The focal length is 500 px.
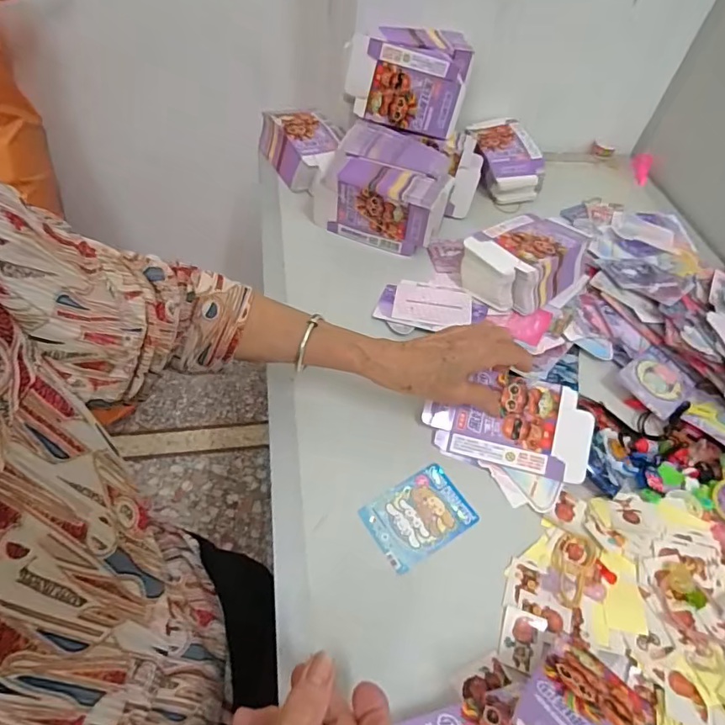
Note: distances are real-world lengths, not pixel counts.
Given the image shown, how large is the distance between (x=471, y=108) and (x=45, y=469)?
0.794 metres

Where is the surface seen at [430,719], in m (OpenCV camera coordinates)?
(0.044, 0.230, 0.320)

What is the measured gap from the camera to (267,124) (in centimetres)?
69.1

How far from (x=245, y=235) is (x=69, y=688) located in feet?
2.966

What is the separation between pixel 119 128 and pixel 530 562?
3.212 ft

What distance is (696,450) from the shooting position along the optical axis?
0.473 metres

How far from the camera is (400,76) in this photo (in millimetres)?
595

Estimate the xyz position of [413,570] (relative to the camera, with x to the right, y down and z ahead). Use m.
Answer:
(0.040, 0.165, 0.394)

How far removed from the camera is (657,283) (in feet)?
2.012

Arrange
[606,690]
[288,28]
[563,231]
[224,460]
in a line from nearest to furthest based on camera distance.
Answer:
[606,690] → [563,231] → [288,28] → [224,460]

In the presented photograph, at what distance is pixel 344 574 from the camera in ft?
1.276

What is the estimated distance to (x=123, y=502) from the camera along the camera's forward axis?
28.1cm

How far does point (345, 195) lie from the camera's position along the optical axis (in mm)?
582

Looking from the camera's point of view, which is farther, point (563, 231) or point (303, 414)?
point (563, 231)

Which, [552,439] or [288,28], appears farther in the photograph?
[288,28]

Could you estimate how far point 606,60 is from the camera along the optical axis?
2.131 feet

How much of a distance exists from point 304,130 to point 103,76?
45.9cm

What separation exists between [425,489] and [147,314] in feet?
0.875

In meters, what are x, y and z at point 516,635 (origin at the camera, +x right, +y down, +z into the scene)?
(0.115, 0.204, 0.371)

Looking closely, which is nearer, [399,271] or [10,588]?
[10,588]

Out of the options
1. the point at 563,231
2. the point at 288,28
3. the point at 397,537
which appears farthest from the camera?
the point at 288,28

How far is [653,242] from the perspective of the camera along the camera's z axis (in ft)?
2.289

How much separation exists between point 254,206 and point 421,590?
84.3 centimetres
